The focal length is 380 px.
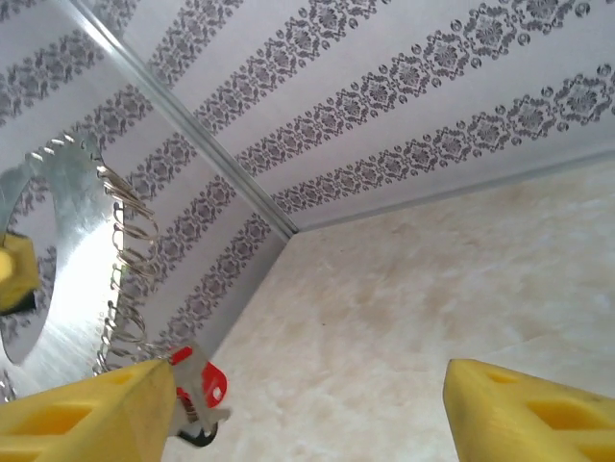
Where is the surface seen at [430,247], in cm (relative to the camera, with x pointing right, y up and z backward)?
(18.7, -1.9, -57.9)

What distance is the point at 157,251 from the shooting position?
2.659ft

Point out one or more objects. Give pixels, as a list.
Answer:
- hoop (113, 250)
- red key (214, 380)

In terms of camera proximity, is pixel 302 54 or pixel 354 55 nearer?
pixel 354 55

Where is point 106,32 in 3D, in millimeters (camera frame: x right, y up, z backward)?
(-423, 425, -784)

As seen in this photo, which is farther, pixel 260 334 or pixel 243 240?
pixel 243 240

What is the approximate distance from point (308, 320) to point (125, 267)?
1.655 feet

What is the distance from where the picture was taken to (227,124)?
2.768 feet

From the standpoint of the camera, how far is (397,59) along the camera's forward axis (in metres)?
0.549

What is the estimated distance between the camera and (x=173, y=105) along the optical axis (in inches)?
33.82

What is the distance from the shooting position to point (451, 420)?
0.298 feet

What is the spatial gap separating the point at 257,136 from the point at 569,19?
0.574m

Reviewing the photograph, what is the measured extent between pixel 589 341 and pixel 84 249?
40.7 cm

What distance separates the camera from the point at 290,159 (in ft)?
2.715

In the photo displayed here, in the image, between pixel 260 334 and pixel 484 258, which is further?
pixel 260 334

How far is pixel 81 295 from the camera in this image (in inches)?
7.59

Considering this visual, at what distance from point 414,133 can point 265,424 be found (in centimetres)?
51.0

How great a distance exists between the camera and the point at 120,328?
18.7 centimetres
